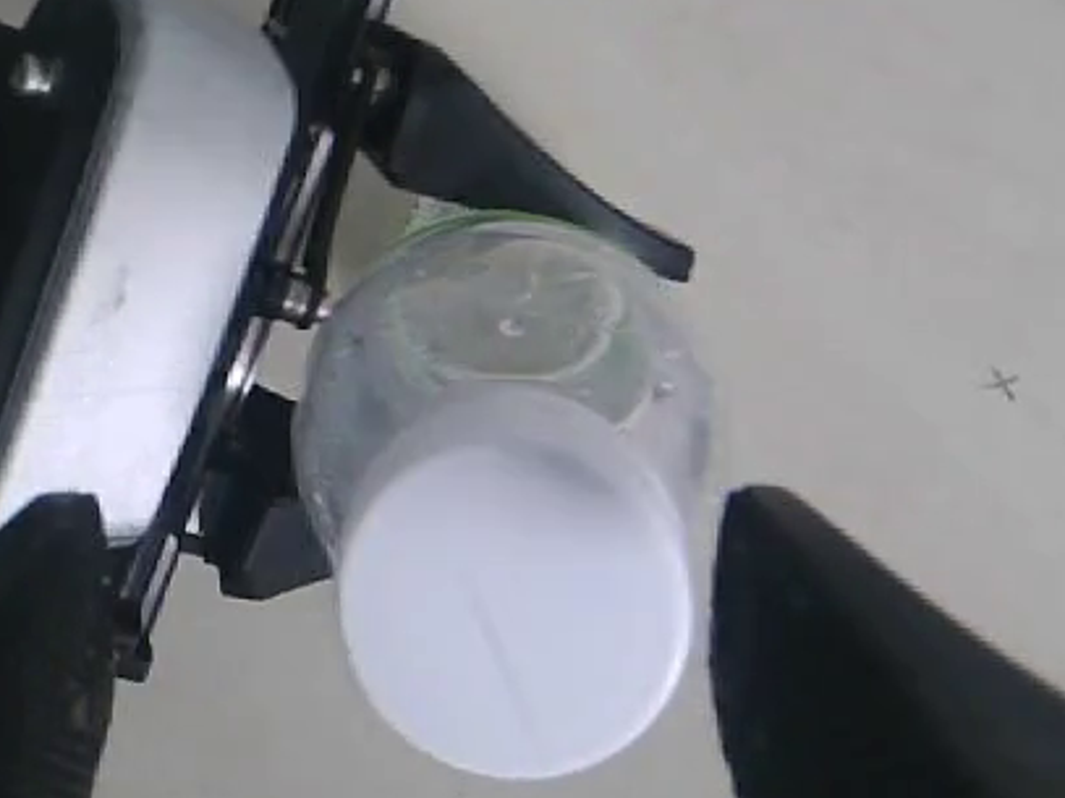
- To grasp the cap, what opening width is needed in meters? Tell me briefly.
- In reality, the cap is 0.038 m wide.
- How much distance lies between the bottle at pixel (x=501, y=419) and the cap at pixel (x=514, y=571), point to point in meters? Use a full sentence.
- As the crow flies, the bottle at pixel (x=501, y=419) to the cap at pixel (x=514, y=571) is 0.017 m.
